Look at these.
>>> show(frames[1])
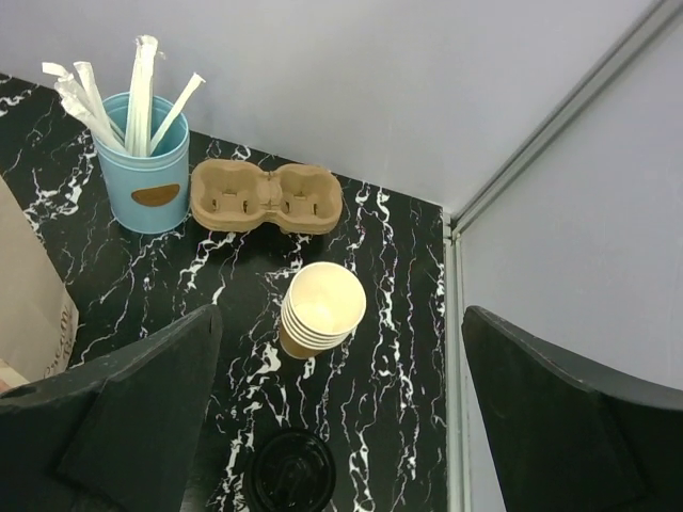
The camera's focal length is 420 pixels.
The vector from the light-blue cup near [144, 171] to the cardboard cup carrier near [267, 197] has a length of 7 inches.
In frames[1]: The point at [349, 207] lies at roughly 28 inches from the camera.
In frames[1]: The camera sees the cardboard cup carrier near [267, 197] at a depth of 23 inches.
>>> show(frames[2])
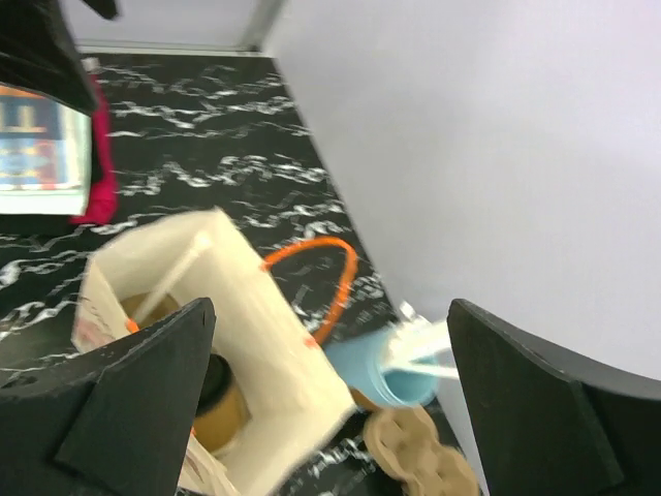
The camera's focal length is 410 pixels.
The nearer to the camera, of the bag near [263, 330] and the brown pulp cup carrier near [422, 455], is the bag.
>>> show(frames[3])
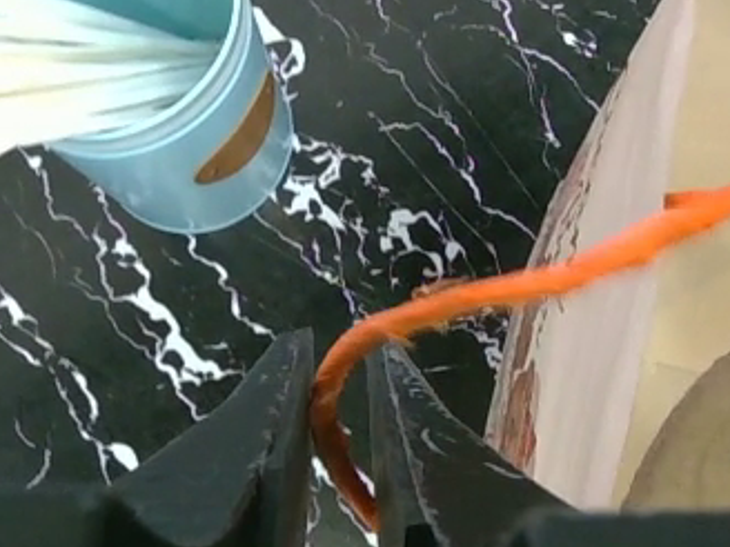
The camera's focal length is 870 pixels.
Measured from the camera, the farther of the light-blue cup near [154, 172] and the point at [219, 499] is the light-blue cup near [154, 172].
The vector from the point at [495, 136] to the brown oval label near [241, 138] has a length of 6 inches.
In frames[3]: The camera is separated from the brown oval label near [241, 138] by 14 inches.
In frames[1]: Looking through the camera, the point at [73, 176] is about 23 inches away.
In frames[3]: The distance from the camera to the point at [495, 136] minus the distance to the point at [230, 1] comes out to 3 inches.
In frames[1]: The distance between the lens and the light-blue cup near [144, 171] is 19 inches.
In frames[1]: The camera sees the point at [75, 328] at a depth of 19 inches.
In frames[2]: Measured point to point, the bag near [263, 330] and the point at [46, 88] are 10 inches apart.
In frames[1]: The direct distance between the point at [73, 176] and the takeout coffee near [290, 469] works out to 20 inches.
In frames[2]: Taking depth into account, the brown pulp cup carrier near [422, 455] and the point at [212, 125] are 25 inches apart.
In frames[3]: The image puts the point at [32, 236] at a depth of 18 inches.
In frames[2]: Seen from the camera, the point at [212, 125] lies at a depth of 27 inches.
